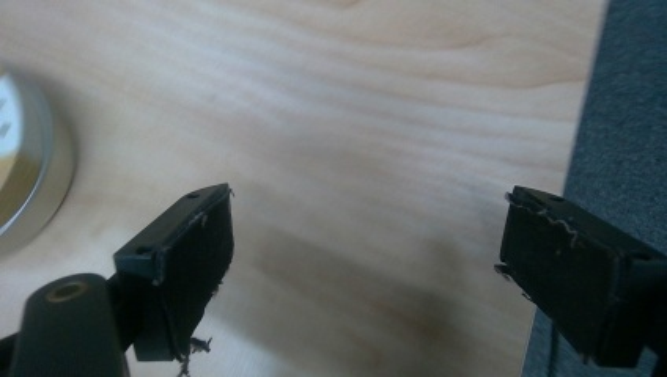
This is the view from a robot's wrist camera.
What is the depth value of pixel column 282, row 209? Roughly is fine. ~5 inches
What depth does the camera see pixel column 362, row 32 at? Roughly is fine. ~6 inches
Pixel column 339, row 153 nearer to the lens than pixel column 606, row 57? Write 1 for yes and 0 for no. 1
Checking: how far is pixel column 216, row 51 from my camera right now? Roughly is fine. ~6 inches
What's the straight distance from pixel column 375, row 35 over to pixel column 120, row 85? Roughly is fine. ~4 inches
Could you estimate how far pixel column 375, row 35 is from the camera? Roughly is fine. ~6 inches
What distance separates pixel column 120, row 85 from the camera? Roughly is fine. ~5 inches
